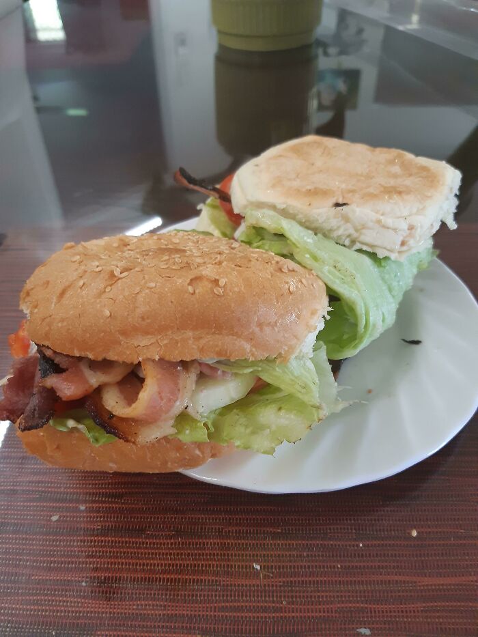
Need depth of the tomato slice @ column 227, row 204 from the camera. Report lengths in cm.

About 35 cm.

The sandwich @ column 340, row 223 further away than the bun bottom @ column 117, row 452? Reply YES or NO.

YES

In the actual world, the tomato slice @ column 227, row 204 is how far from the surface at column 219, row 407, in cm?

Around 15 cm.

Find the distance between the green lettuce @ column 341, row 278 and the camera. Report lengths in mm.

Looks like 274 mm.

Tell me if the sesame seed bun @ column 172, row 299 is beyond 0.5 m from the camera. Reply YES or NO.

NO

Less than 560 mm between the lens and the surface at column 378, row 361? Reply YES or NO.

YES

